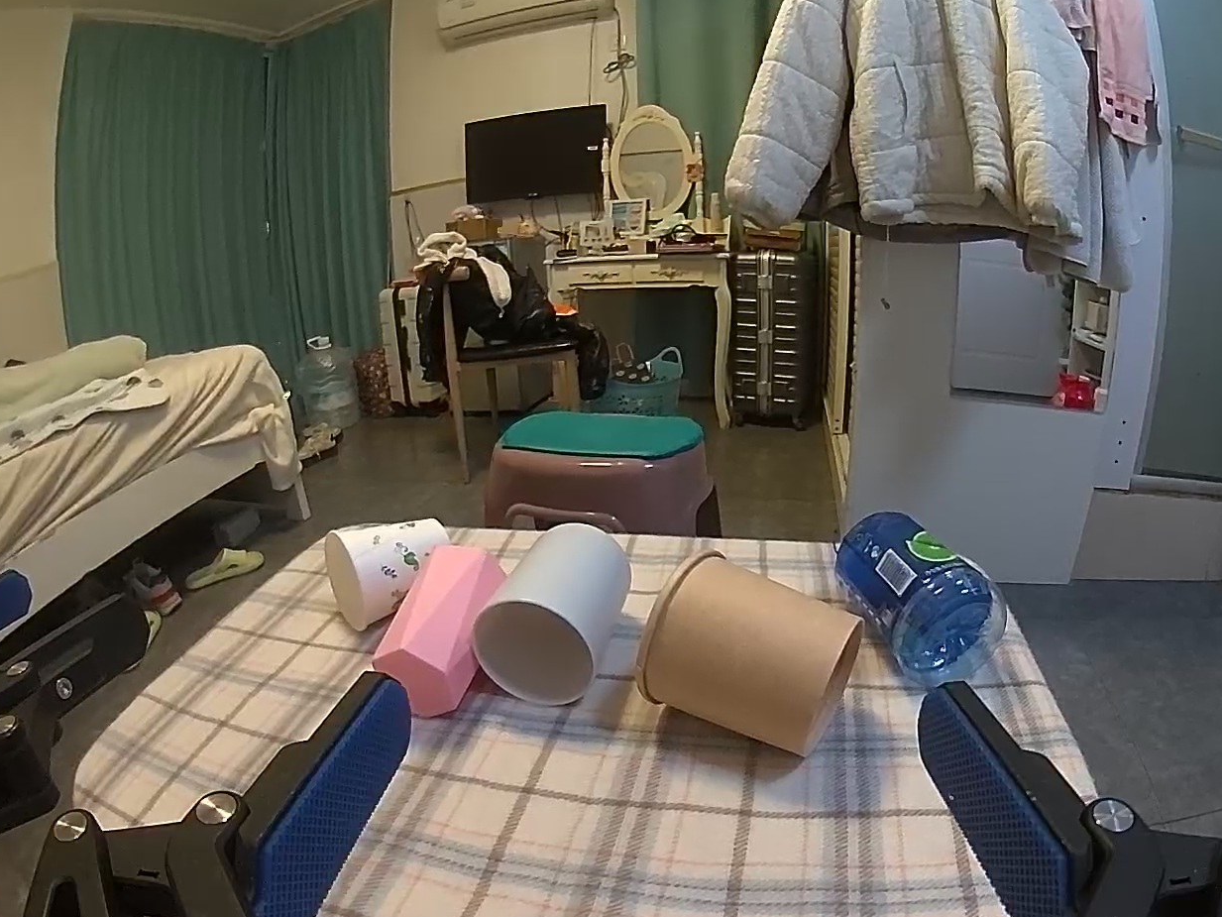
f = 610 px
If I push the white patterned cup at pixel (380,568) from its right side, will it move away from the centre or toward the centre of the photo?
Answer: Away from the centre
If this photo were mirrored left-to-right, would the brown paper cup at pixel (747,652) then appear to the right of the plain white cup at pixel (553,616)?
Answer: No
